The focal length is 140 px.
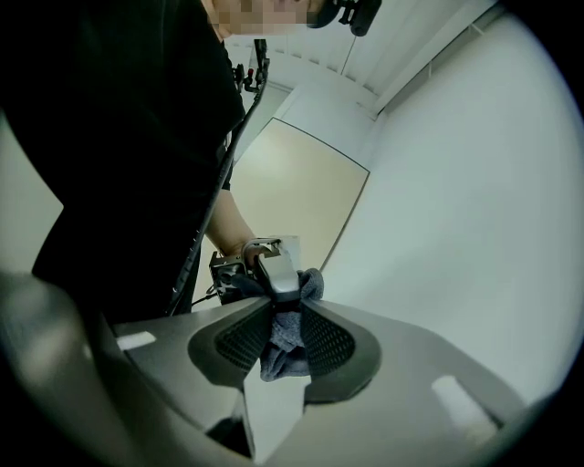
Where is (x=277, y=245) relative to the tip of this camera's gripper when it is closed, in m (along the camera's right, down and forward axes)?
(-0.010, -0.031, 0.099)

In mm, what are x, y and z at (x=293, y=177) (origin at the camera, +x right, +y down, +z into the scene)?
(32, -388, 953)

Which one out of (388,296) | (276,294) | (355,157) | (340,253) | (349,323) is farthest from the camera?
(355,157)

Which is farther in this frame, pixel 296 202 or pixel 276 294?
pixel 296 202

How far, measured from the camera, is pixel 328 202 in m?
0.961

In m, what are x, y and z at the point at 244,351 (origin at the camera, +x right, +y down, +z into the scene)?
(-0.029, 0.078, 0.069)

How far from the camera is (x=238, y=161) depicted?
3.069ft

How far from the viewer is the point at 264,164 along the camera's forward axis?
94.5 cm

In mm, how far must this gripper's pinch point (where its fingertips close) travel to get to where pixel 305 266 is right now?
862

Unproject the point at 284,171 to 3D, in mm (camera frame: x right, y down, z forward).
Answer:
(-34, -437, 951)

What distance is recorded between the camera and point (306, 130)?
1.316 metres

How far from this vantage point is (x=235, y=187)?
0.930m

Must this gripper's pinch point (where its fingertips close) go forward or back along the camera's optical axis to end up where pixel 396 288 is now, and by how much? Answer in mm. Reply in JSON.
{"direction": "forward", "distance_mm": 245}

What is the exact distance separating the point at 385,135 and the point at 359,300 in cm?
145.4

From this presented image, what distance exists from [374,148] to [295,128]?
0.829 metres

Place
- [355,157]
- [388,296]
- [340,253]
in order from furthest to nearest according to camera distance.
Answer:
1. [355,157]
2. [340,253]
3. [388,296]

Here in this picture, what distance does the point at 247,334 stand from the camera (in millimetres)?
74

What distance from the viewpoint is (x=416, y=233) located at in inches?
14.72

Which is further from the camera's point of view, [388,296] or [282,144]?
[282,144]

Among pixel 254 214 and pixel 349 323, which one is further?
pixel 254 214

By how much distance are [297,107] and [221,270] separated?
188.7cm

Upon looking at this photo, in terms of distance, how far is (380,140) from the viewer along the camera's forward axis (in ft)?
3.520

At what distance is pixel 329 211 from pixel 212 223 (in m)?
0.840

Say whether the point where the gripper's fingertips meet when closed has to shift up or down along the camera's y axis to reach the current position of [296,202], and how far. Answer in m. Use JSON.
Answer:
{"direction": "up", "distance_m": 0.257}

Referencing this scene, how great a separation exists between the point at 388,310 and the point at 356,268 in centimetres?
27.8

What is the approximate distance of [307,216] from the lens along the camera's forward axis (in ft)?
3.120

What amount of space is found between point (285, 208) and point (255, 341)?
896mm
